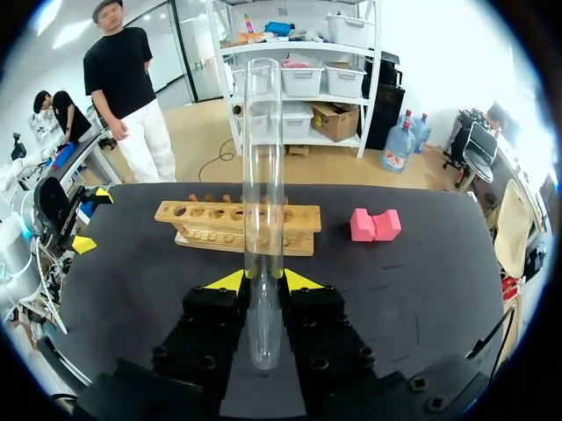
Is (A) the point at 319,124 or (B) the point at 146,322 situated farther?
(A) the point at 319,124

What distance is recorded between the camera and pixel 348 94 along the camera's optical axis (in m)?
1.109

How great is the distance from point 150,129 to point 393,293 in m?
1.396

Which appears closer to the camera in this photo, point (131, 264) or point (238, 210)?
point (238, 210)

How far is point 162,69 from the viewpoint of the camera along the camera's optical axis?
2.631 meters

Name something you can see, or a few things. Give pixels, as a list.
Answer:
- clear test tube (263, 175)

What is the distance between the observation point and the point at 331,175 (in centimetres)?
144.8

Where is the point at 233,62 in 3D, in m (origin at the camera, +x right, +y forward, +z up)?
(-0.349, 1.364, 1.352)

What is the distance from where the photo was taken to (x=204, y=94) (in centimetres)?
290.5

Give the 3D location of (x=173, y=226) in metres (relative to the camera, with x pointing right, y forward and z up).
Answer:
(-0.191, 0.333, -0.045)

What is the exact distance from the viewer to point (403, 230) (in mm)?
287

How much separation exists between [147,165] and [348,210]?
1.207m

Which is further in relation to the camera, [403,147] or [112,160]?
[112,160]

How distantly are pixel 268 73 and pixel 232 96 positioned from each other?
1438 millimetres

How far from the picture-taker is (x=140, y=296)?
9.47 inches

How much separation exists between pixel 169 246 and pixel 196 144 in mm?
1975

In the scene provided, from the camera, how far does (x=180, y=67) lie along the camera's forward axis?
2660 mm

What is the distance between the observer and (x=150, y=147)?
1.077m
